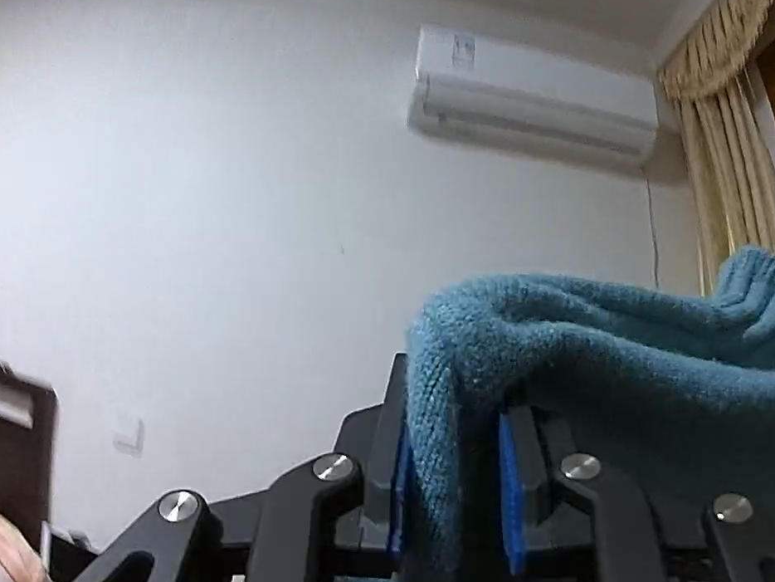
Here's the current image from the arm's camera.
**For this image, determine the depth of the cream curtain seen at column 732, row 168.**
Around 148 cm.

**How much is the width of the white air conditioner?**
Around 35 cm.

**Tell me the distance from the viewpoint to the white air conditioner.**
Around 154 cm.

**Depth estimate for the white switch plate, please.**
Around 108 cm.

